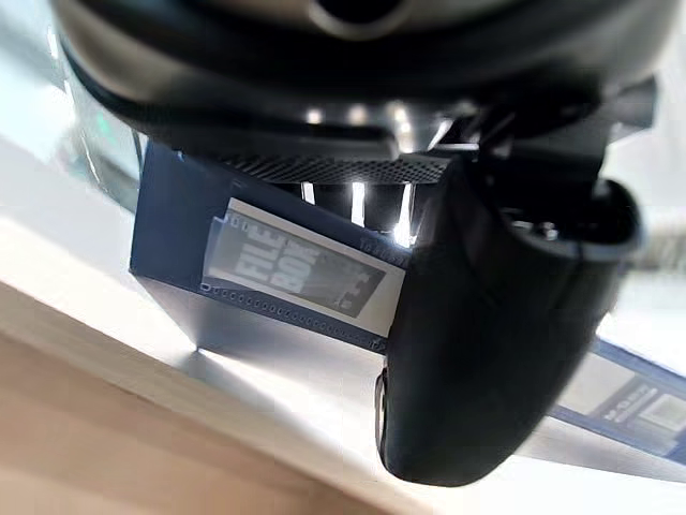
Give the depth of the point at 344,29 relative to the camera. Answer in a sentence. Looking through the camera, the point at 344,29 is about 3.9 centimeters away.
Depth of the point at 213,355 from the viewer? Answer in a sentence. The z-distance from the camera to the point at 213,355 is 17.9 centimeters.
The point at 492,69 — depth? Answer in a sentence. The distance between the camera and the point at 492,69 comes out to 4.1 centimeters.
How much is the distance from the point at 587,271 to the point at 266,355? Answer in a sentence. The real-world distance between the point at 587,271 and the point at 266,355 is approximately 11.6 centimeters.
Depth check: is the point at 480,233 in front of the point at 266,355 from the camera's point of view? yes
